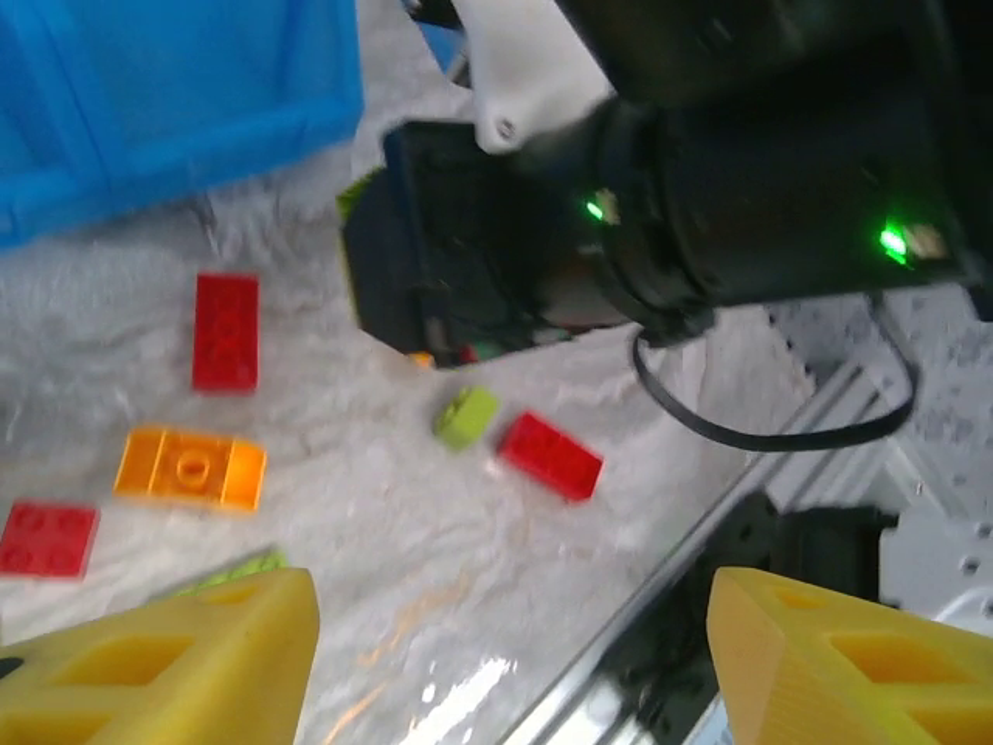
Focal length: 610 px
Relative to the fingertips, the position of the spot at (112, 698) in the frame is lower.
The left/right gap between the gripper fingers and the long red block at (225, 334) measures 0.153 meters to the left.
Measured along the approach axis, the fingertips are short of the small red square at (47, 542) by 0.136 meters.
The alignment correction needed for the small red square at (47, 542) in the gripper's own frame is 0.204 meters to the left and 0.109 meters down.
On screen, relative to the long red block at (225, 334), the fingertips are lower.
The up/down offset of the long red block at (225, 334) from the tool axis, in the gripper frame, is 0.050 meters down.
